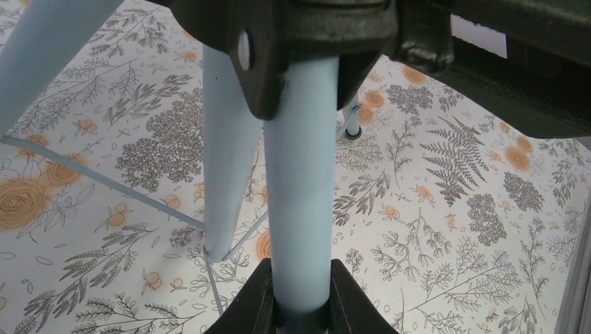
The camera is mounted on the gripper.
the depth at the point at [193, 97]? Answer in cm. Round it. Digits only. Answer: 34
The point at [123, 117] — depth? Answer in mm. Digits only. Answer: 307
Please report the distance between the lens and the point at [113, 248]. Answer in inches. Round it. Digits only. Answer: 10
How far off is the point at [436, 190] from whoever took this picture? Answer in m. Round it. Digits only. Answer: 0.37
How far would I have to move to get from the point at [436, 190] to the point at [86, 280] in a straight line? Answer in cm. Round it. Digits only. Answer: 37
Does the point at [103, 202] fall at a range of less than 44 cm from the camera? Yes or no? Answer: yes
